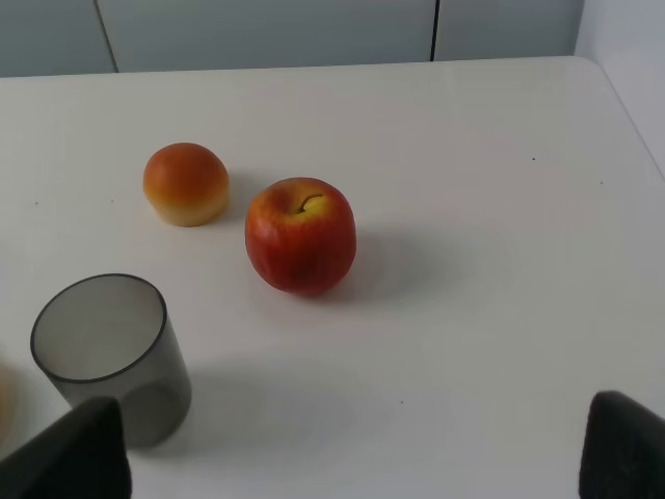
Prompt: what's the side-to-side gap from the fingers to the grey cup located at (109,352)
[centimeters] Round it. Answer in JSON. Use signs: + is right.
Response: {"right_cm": -14}

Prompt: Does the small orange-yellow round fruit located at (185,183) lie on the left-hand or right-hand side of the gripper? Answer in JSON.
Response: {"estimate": "left"}

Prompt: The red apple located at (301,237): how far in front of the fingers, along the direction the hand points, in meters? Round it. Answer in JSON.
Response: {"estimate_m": 0.29}

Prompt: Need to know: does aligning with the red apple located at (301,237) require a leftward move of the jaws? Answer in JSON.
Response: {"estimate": true}

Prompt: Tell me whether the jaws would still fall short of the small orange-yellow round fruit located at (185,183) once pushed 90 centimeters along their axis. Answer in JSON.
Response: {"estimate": false}

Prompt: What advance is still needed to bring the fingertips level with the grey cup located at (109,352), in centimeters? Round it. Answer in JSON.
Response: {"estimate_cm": 24}

